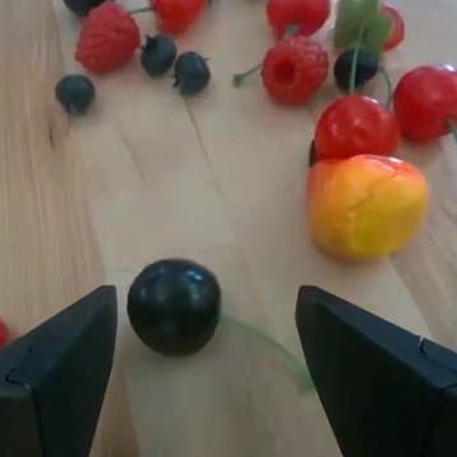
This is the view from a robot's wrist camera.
If the orange-yellow fruit @ [367, 189] and the dark round berry @ [74, 88] were packed into a tray keeping their left-to-right order from the photo, which end would the orange-yellow fruit @ [367, 189] go in, left or right?
Right.
If the orange-yellow fruit @ [367, 189] had been mistakenly moved to exactly where the dark round berry @ [74, 88] is, which way would it need to go back in the image, right or left?
Right.
